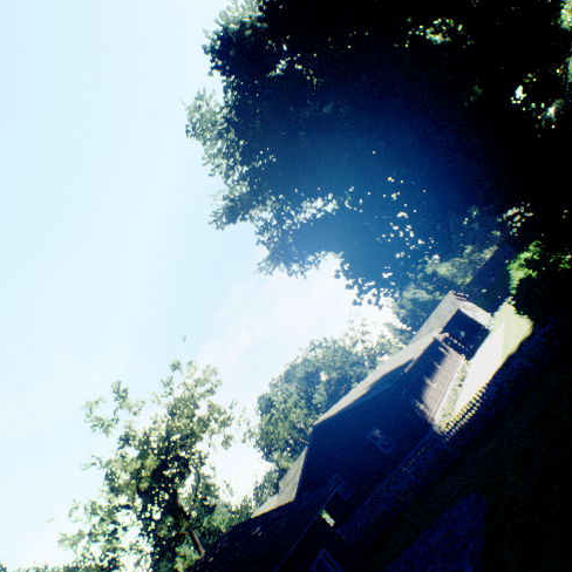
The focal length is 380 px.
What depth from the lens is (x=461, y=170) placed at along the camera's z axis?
76.0 ft

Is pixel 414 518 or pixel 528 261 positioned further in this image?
pixel 528 261

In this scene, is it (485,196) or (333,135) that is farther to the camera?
(485,196)

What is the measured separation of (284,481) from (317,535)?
22767mm

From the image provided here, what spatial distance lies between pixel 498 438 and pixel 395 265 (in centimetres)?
1376

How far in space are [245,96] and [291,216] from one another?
27.9 feet

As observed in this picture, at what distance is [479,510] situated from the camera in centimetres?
1217

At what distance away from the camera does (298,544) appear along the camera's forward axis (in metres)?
13.1

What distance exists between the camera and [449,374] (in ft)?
115

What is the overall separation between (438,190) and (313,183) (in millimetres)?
8727

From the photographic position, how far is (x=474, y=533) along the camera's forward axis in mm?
11345

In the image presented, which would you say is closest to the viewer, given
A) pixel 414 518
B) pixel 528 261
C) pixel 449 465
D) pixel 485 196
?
pixel 414 518

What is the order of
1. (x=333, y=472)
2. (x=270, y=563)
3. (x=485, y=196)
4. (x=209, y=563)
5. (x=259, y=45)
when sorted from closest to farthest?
1. (x=270, y=563)
2. (x=209, y=563)
3. (x=259, y=45)
4. (x=485, y=196)
5. (x=333, y=472)

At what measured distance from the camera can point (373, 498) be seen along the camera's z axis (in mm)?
26367

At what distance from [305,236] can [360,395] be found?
12.6 metres

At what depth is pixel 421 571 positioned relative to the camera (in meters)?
12.7

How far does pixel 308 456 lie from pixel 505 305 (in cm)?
4156

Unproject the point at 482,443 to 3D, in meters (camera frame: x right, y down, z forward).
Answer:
(8.42, 6.80, 17.09)

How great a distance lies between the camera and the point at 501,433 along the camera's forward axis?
52.1ft

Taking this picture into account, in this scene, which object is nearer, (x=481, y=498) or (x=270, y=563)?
(x=270, y=563)

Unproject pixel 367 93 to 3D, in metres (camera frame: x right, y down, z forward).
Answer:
(4.56, -11.08, 21.62)

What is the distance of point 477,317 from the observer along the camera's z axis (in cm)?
5107

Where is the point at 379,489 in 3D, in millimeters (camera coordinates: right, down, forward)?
(6135, 13631, 26076)
